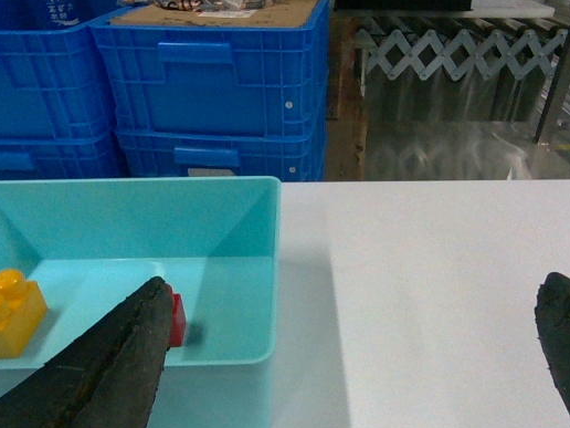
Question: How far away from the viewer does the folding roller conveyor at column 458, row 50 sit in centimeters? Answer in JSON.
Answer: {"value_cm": 144.4}

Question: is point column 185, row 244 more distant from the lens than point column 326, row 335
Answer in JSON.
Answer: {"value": true}

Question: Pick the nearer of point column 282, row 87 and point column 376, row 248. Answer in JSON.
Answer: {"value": "point column 376, row 248"}

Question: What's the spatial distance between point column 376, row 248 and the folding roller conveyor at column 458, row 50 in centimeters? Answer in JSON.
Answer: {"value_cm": 117.5}

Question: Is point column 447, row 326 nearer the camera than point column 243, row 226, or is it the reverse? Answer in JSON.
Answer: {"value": "point column 447, row 326"}

